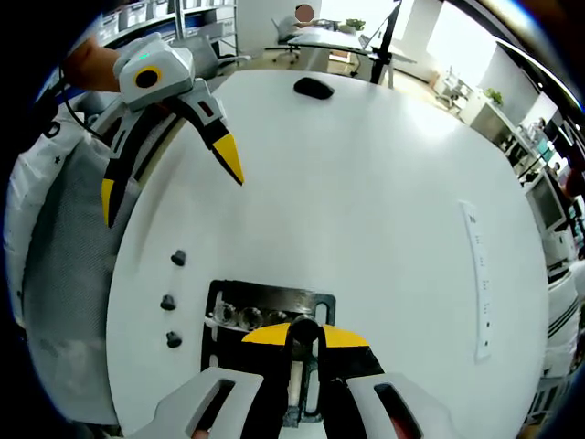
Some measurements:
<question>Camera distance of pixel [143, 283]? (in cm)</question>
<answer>18.4 cm from the camera.</answer>
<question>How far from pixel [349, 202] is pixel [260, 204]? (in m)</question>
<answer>roughly 0.116 m</answer>
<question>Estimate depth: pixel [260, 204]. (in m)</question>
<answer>About 0.241 m from the camera.</answer>
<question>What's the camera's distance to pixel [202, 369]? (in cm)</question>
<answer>I'd say 15.4 cm.</answer>
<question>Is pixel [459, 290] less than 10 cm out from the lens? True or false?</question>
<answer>False</answer>
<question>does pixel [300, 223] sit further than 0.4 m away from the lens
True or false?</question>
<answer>False</answer>
